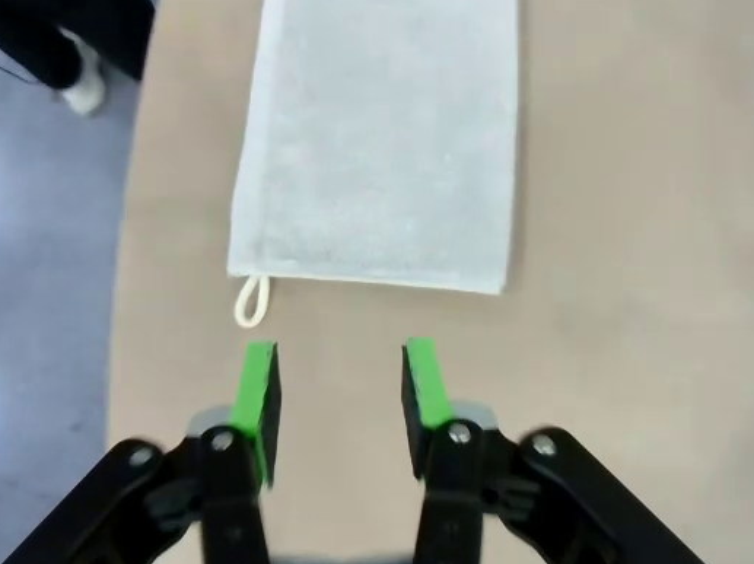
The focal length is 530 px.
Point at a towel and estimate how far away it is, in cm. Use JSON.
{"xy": [379, 91], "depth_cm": 33.6}
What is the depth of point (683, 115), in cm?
30.1
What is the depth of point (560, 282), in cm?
30.8
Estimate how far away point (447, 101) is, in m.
0.33
